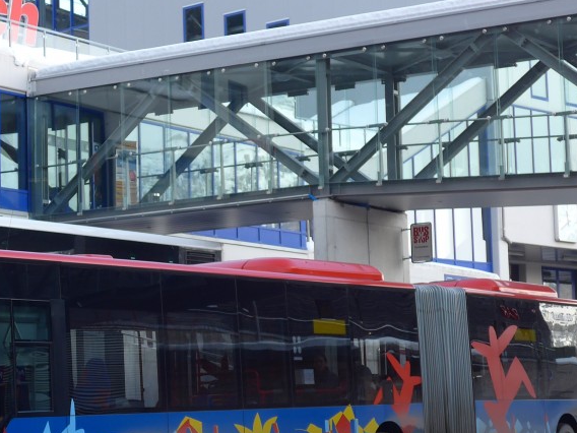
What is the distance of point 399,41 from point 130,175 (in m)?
7.26

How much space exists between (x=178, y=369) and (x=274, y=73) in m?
17.3

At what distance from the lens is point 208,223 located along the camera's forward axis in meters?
34.2

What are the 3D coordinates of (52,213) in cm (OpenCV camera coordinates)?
(-560, -6, 3457)

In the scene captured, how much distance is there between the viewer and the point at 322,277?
18.0m

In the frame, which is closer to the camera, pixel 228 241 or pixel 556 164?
pixel 556 164

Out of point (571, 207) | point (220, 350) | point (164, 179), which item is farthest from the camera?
point (571, 207)

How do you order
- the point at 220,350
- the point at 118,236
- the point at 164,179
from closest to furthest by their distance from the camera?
the point at 220,350
the point at 118,236
the point at 164,179

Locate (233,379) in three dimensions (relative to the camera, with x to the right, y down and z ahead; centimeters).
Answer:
(-60, 177, 1595)

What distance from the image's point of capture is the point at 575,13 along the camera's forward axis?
28.3 m

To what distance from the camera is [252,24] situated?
51.5 metres

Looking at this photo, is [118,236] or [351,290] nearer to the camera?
[351,290]

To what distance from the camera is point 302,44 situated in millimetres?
31336

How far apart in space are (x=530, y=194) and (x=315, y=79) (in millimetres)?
5099

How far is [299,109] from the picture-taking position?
1241 inches

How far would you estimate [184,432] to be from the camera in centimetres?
1508

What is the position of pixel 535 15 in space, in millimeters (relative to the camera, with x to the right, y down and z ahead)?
(4727, -3848, 28741)

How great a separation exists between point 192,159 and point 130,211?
207 cm

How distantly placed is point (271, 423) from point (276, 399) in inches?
11.4

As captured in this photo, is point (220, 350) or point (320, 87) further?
point (320, 87)

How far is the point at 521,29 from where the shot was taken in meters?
29.1

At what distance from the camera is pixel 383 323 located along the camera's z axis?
61.9ft

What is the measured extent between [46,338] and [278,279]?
4.11 meters
